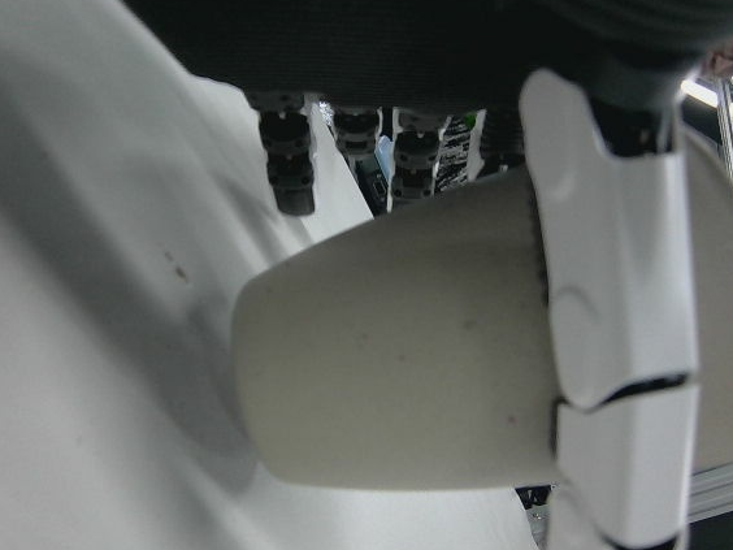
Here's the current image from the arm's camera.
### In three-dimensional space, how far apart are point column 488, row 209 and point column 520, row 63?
3.0cm.

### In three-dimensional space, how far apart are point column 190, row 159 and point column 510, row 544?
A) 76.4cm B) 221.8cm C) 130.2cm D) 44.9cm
D

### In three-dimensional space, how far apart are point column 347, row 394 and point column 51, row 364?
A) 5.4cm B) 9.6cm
A

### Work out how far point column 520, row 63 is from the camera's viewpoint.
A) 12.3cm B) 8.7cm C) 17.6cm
B

